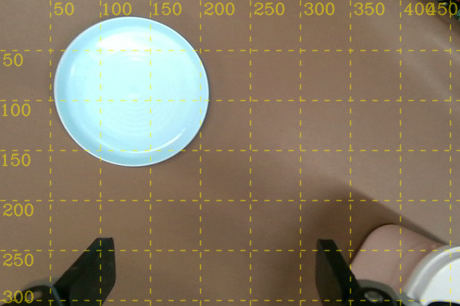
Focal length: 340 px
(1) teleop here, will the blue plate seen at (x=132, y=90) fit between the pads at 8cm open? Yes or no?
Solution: no
